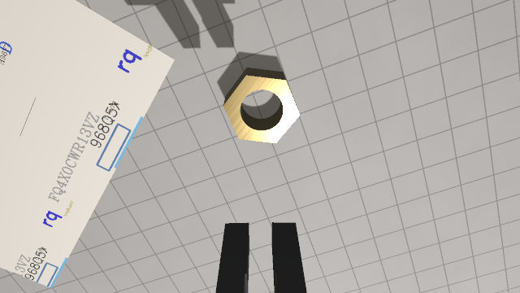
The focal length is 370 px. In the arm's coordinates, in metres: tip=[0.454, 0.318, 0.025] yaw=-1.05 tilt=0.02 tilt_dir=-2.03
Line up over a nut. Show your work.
Nut: pixel (264, 125)
Spot straight below the gripper: (257, 135)
Offset right in the image ≈ 0.004 m
Offset up in the image ≈ 0.003 m
Image right, in the arm's axes = (cos(yaw), sin(yaw)) = (cos(-1.05), sin(-1.05)) = (0.498, -0.867)
Image up, in the arm's axes = (-sin(yaw), cos(yaw)) = (0.867, 0.498)
Move = offset right · image right + offset up · image up = 0.004 · (0.498, -0.867) + 0.003 · (0.867, 0.498) = (0.005, -0.002) m
Target = tip + move = (0.454, 0.318) + (0.005, -0.002) = (0.459, 0.316) m
Length of the move = √(0.005² + (-0.002)²) = 0.005 m
Lined up to begin with (within 0.02 m)? 0.005 < 0.02, so yes
